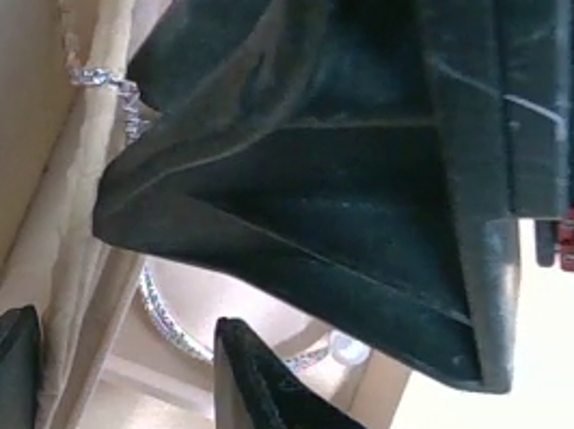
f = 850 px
> Can you tell if the point at (134, 361) is closer to the camera than the point at (406, 132)?
no
> How far does the point at (234, 82) lie from the point of view of this shot, in inches? No need to be exact.
4 inches
> Compute the depth of the point at (501, 365) in camera coordinates. Measure in inches. No need to be exact.
5 inches
> How far is the point at (7, 328) from me, looking through this camera, in inches? No need to be exact.
5 inches
> Distance, the point at (501, 365) to the point at (57, 190), in inches? No need to be exact.
4 inches
> Next: the point at (57, 190) or the point at (544, 35), which is closer to the camera?
the point at (544, 35)
> I need the actual distance from the point at (7, 328) to the point at (234, 82), not the on-screen one. Measure in inches. No need to be exact.
2 inches
> If I drew a straight line from the point at (134, 361) to the point at (406, 132), how long would it be, in inches? No need to be exact.
6 inches
